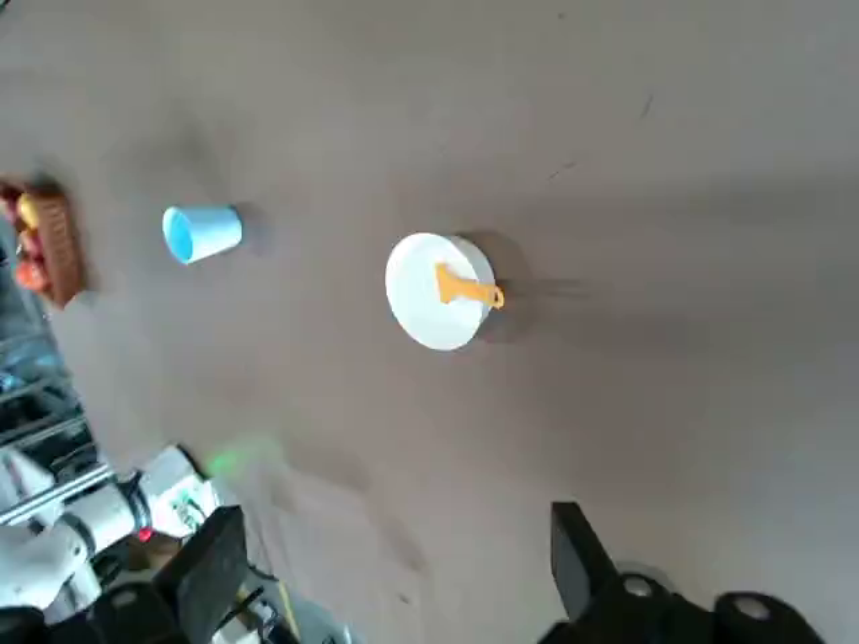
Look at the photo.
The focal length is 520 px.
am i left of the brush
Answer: Yes
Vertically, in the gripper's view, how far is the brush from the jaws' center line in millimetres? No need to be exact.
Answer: Up: 50 millimetres
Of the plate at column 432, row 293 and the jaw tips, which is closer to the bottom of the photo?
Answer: The jaw tips
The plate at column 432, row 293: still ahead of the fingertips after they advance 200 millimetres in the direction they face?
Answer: Yes
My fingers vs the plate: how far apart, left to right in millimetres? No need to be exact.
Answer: Right: 9 millimetres
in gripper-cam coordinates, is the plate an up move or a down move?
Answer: Up
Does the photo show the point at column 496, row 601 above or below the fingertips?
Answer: Below
